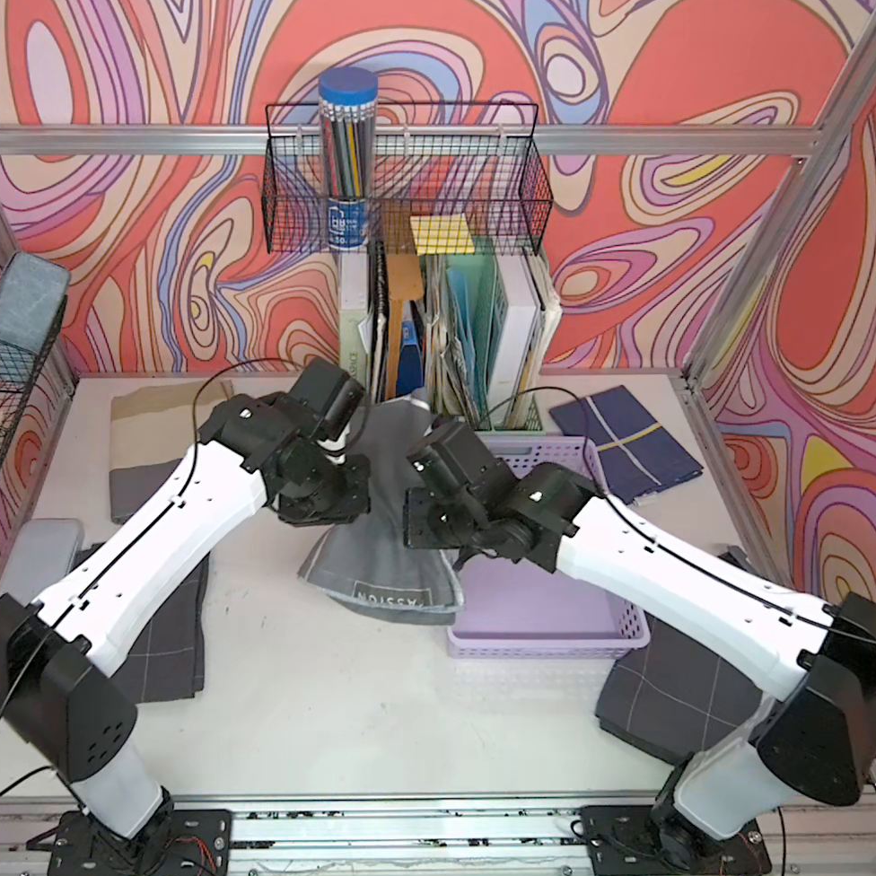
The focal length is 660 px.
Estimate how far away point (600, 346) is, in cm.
123.9
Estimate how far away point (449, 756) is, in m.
0.819
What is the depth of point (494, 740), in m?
0.828
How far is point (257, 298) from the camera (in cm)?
114.4
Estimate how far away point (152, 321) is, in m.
1.177
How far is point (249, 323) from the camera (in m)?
1.181
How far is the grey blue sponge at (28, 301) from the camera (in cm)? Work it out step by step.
Edge pixels: (13, 344), (43, 258)
Physical span ≈ 11.5 cm
Span in the image = √((43 - 13)² + (344 - 258)²) = 91 px
Depth = focal length × physical span / span in the image = 660 × 11.5 / 91 = 83.4 cm
